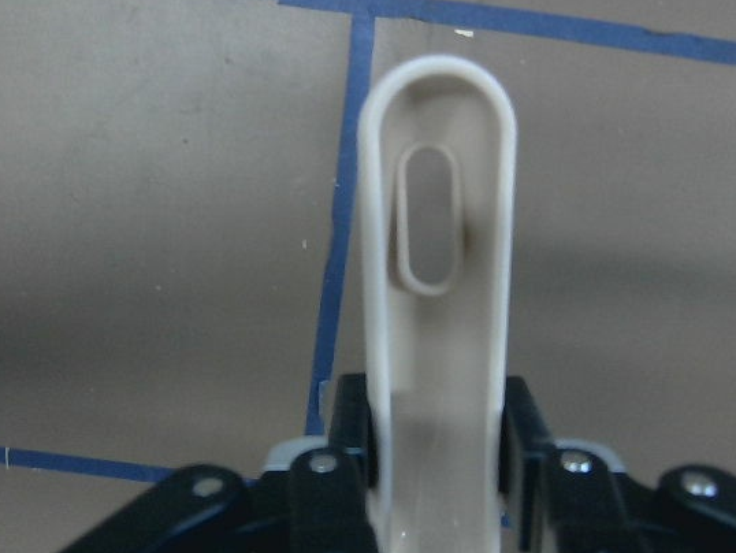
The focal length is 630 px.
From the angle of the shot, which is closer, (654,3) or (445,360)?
(445,360)

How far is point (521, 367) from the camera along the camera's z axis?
12.00 inches

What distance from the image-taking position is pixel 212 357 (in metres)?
0.310

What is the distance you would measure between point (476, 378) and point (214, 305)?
0.184 meters

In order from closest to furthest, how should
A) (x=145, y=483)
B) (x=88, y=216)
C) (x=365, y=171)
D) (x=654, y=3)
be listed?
(x=365, y=171) → (x=654, y=3) → (x=88, y=216) → (x=145, y=483)

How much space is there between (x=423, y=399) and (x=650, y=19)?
0.690 feet

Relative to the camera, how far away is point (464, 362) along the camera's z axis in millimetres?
153

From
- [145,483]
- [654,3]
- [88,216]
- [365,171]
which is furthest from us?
[145,483]

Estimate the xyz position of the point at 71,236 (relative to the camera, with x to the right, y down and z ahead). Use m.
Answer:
(-0.139, -0.019, 0.300)

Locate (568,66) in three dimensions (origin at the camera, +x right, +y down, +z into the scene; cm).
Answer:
(8.8, -9.3, 27.6)

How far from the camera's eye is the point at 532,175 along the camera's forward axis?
28.6 centimetres

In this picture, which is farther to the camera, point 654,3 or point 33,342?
point 33,342

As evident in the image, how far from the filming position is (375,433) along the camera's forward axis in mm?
140

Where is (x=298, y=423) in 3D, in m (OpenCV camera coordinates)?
(-0.034, 0.073, 0.317)

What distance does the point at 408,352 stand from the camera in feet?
0.525

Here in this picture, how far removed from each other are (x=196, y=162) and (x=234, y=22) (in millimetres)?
64

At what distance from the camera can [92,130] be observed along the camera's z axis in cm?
29.1

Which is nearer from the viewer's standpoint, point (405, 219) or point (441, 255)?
point (405, 219)

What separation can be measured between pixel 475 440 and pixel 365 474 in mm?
41

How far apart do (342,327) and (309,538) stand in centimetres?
21.9

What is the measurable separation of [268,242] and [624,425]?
0.194 metres

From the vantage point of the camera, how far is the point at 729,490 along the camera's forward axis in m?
0.102

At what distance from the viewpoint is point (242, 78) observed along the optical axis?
0.933ft
